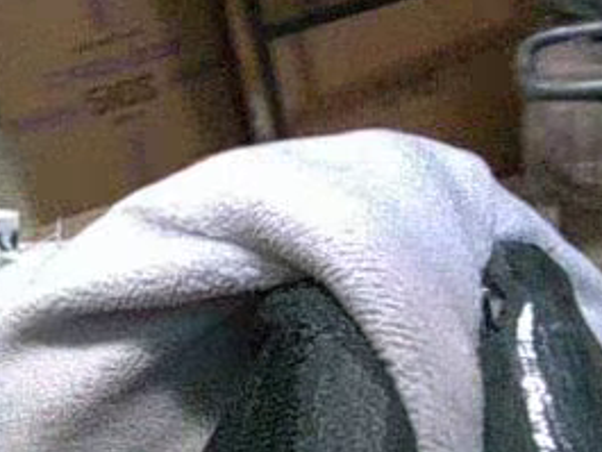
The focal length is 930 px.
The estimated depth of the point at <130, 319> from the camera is 92 millimetres.
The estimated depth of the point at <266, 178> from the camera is 84 millimetres.
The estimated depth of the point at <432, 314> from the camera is 74 millimetres.
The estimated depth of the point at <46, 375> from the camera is 94 millimetres.
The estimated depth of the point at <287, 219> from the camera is 79 millimetres.
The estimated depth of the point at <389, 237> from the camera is 76 millimetres.
